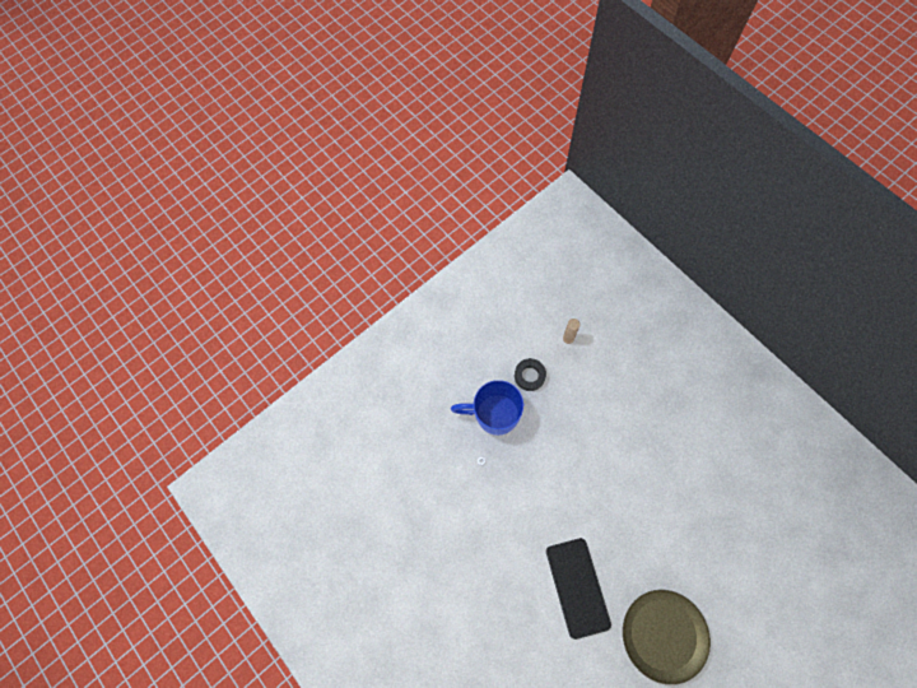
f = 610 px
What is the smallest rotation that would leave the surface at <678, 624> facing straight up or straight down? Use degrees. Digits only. 0
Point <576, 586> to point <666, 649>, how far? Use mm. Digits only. 169
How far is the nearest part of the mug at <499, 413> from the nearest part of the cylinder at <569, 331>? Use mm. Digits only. 148
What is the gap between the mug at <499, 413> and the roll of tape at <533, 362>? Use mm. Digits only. 27
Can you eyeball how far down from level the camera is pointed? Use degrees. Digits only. 71
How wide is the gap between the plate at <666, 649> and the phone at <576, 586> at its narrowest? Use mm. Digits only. 18
